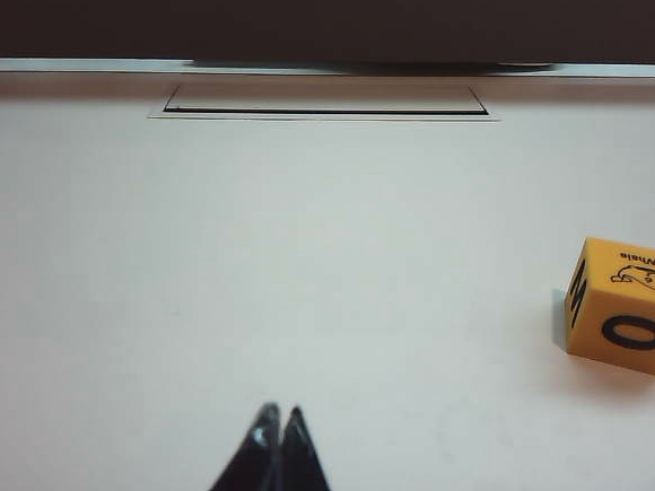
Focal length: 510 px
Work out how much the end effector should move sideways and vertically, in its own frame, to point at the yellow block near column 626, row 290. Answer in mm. To line the gripper up with the yellow block near column 626, row 290 in its own frame, it should move 160 mm to the right and 82 mm down.
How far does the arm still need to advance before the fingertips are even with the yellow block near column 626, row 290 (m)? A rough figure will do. Around 0.15 m to go.
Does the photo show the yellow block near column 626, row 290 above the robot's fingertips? Yes.
